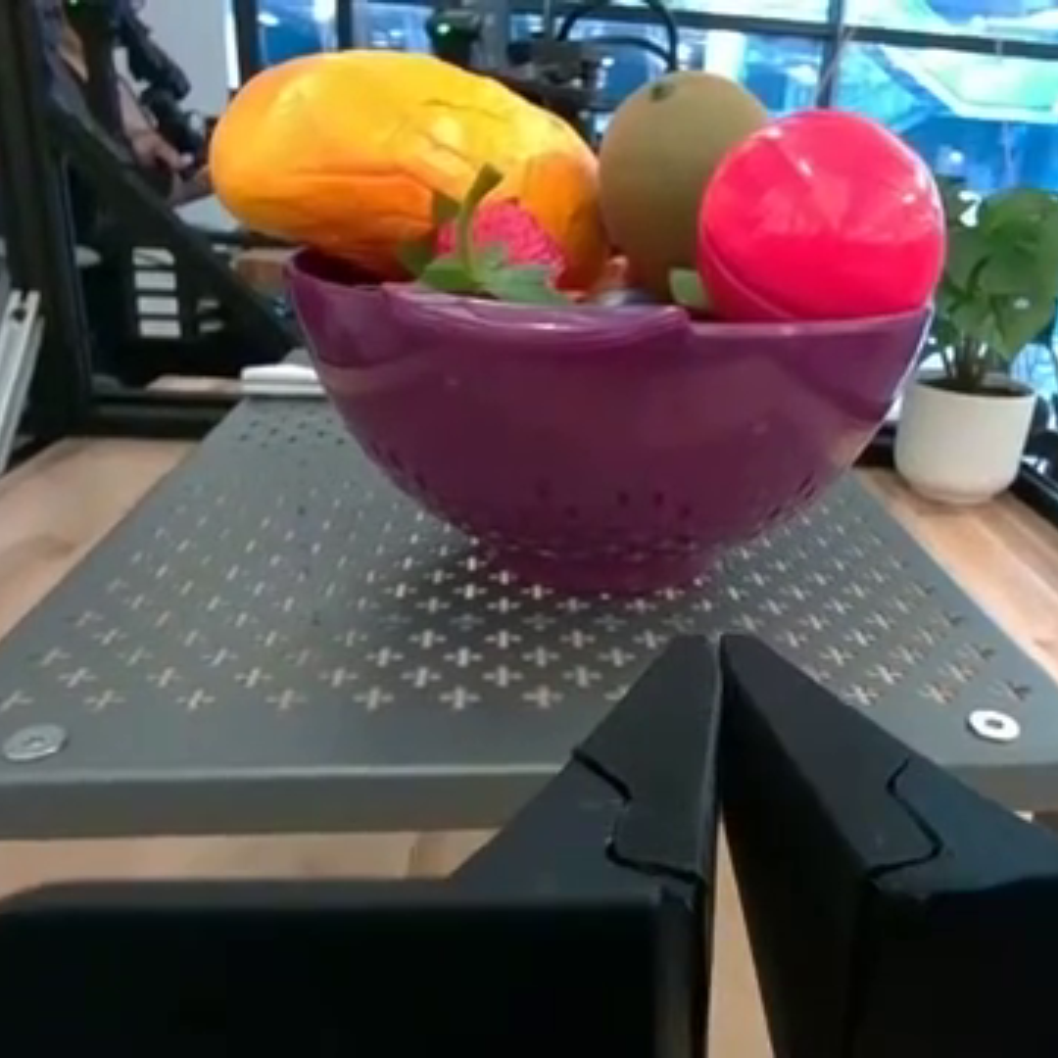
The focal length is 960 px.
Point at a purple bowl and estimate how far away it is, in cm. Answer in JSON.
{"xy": [612, 436], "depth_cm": 16.4}
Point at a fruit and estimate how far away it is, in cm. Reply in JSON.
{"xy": [692, 113], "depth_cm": 22.9}
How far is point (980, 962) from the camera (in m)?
0.045
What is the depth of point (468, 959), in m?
0.036
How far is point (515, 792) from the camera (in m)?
0.158
